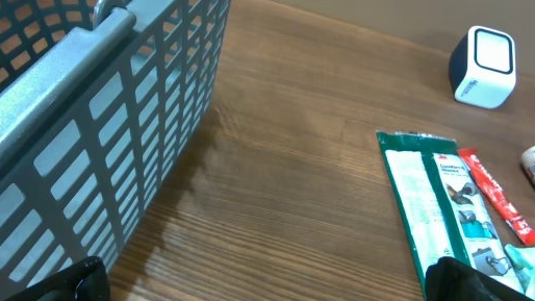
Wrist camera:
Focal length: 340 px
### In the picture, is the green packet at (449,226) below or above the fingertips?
Above.

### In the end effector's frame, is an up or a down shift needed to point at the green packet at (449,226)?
Down.

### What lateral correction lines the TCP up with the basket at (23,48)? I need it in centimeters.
Left: 25.5cm.

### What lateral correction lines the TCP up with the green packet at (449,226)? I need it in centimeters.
Right: 22.5cm.

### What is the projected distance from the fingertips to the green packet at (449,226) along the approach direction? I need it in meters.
Approx. 0.275m.

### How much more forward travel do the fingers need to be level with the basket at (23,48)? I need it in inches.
Approx. 11.1in.

